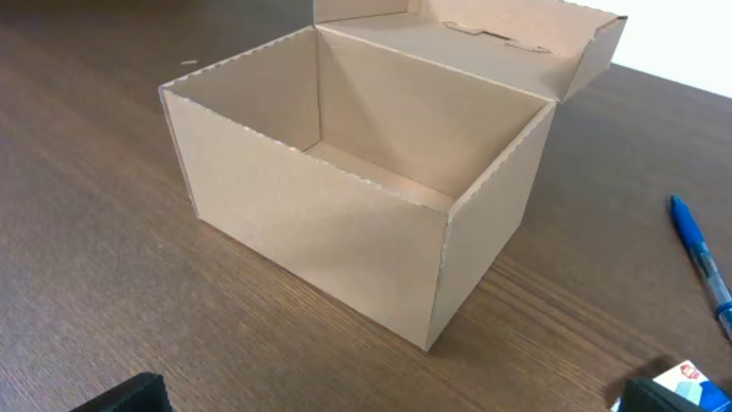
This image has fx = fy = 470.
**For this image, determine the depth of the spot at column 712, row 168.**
~0.398 m

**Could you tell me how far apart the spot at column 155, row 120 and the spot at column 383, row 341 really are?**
~0.319 m

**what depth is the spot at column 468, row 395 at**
~0.241 m

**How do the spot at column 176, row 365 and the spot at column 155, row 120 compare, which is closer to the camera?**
The spot at column 176, row 365

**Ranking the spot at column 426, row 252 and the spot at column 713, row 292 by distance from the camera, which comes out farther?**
The spot at column 713, row 292

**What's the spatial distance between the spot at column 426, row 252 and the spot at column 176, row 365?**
~0.153 m

